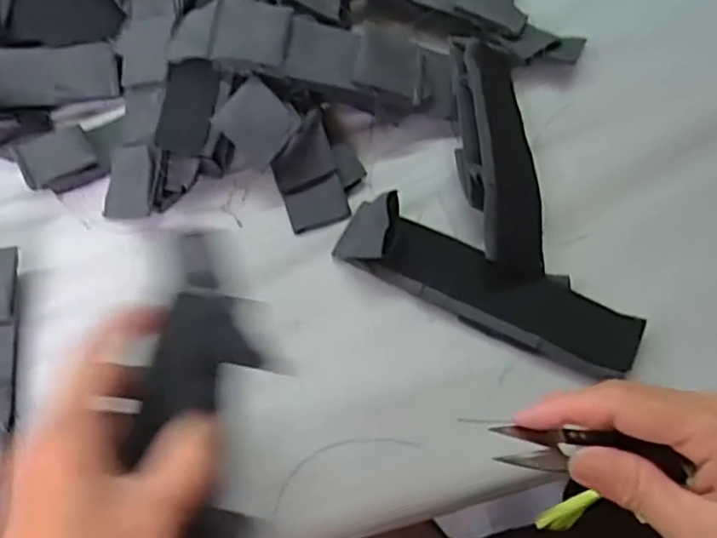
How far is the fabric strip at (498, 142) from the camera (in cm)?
44.1
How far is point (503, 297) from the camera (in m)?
0.38
